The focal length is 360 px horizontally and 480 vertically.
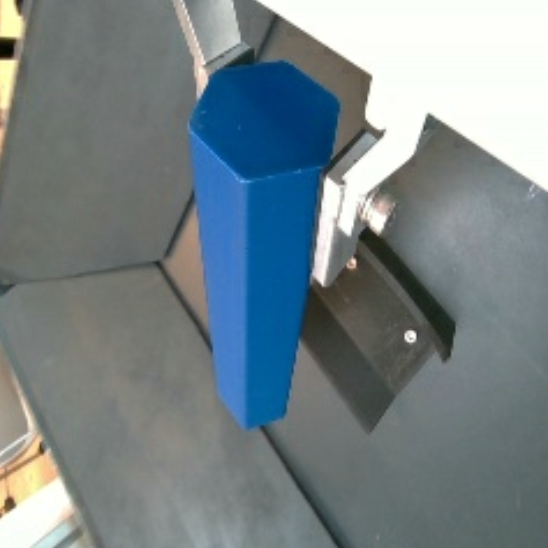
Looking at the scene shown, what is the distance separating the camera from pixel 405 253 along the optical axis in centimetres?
34.5

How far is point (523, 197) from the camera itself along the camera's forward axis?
0.296m

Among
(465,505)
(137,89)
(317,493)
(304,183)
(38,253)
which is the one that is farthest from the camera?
(38,253)

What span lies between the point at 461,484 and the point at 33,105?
1.734 ft

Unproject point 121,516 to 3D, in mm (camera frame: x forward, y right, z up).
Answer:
(403, -175, -209)

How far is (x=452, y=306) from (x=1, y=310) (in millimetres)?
550

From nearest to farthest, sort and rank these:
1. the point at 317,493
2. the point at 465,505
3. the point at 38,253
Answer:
1. the point at 465,505
2. the point at 317,493
3. the point at 38,253

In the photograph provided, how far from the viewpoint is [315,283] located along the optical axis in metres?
0.385

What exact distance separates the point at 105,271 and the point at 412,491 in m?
0.431

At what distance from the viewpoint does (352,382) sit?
0.357 m

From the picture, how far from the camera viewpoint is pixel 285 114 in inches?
4.45

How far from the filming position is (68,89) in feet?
1.250

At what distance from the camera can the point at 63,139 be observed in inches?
15.92

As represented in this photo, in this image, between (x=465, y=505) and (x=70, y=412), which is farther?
(x=70, y=412)

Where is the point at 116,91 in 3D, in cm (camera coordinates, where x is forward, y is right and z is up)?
(38.7, -17.2, 15.0)

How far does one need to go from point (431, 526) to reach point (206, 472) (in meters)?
0.244

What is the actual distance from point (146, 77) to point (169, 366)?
0.259m

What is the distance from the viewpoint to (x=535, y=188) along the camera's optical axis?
0.957 ft

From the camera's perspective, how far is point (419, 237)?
33.8 centimetres

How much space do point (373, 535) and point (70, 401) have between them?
0.377 m

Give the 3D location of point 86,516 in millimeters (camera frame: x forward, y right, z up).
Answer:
(405, -217, -211)

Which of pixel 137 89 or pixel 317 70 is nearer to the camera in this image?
pixel 317 70

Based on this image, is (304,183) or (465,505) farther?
(465,505)
